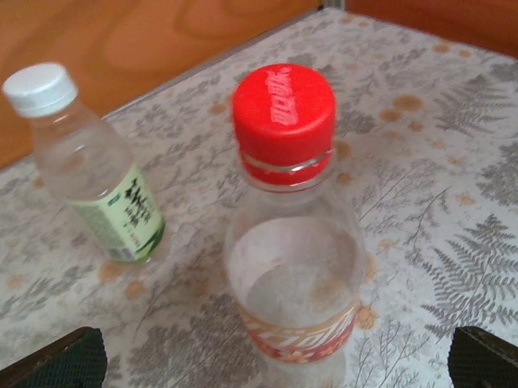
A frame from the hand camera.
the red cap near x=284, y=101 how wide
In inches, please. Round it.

1 in

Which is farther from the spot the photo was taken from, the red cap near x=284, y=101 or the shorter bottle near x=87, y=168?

the shorter bottle

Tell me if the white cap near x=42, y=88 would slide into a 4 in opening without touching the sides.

yes

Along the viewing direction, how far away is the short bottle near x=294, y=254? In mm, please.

129 mm

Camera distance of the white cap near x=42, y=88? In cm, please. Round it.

22 cm

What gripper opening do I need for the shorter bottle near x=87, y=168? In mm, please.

65 mm

